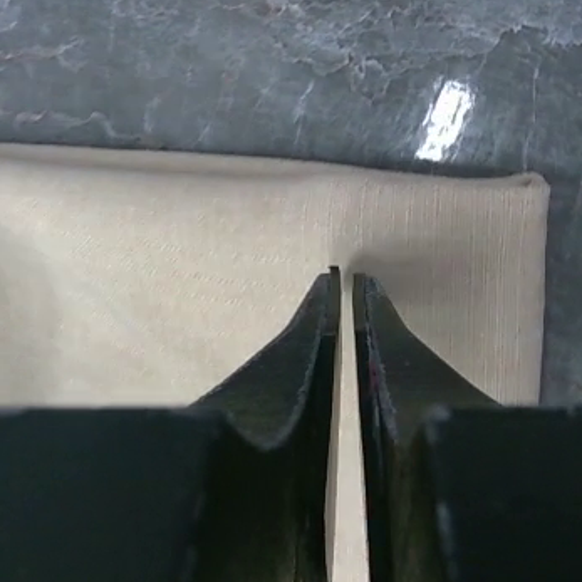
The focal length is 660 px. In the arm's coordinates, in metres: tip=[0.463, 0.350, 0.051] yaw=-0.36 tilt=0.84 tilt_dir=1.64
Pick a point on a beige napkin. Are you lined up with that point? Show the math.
Beige napkin: at (69, 274)
Going straight down, the gripper lands at: (388, 267)
Offset right in the picture ≈ -0.112 m
Offset up in the picture ≈ -0.012 m
Picture right, in the arm's axes = (cos(yaw), sin(yaw)) = (cos(-0.36), sin(-0.36)) = (0.936, -0.352)
Picture up, in the arm's axes = (-sin(yaw), cos(yaw)) = (0.352, 0.936)
Move = offset right × picture right + offset up × picture up = -0.112 × (0.936, -0.352) + (-0.012) × (0.352, 0.936) = (-0.109, 0.028) m
Goal = tip + move = (0.463, 0.350) + (-0.109, 0.028) = (0.354, 0.378) m
Length of the move = √((-0.109)² + 0.028²) = 0.113 m
Lined up (within 0.02 m)? 0.113 ≥ 0.02, so no
